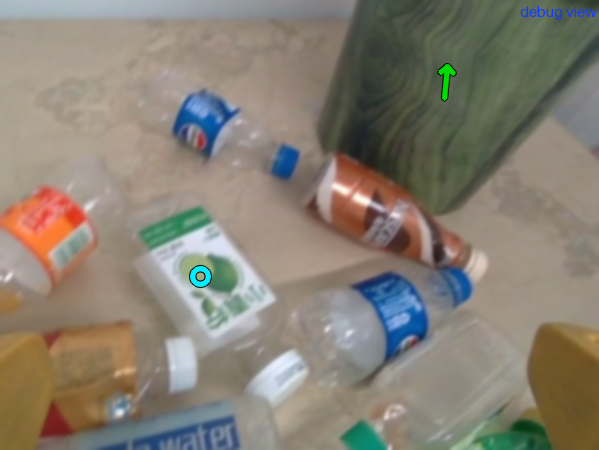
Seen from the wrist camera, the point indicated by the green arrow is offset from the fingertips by 121 mm to the right.
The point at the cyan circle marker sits 234 mm from the gripper's fingertips.
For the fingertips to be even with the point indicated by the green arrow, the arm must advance 288 mm.
